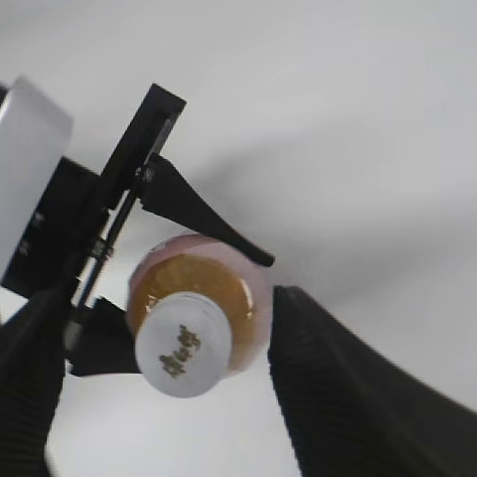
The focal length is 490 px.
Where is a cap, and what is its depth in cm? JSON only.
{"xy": [185, 337], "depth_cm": 14.5}
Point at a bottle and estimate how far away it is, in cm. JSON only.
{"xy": [201, 300], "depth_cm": 15.6}
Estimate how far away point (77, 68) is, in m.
0.437
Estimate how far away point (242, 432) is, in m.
0.354
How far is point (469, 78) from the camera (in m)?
0.370
